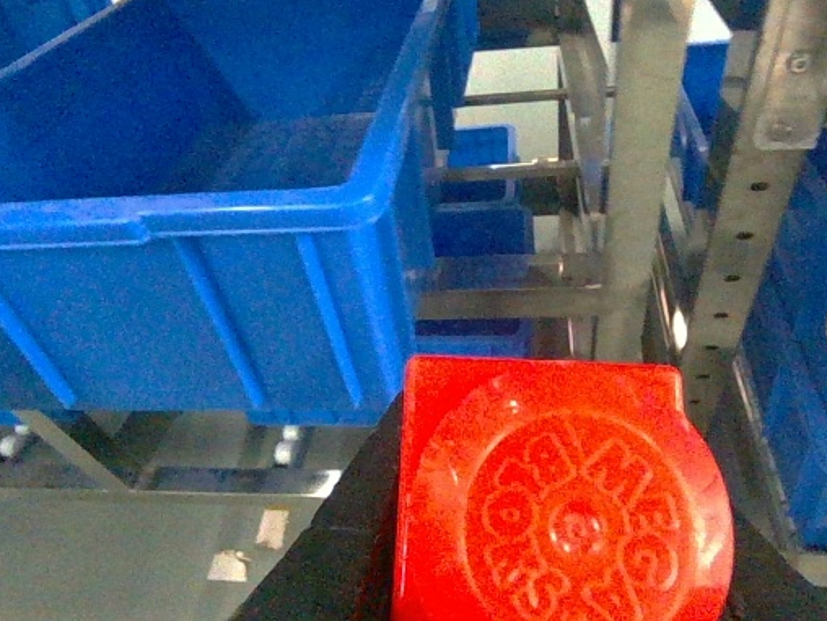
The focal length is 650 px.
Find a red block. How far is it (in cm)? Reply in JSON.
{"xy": [562, 509], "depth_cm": 6.6}
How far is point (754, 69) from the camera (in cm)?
39.9
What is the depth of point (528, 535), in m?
0.07
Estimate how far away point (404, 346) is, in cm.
40.9
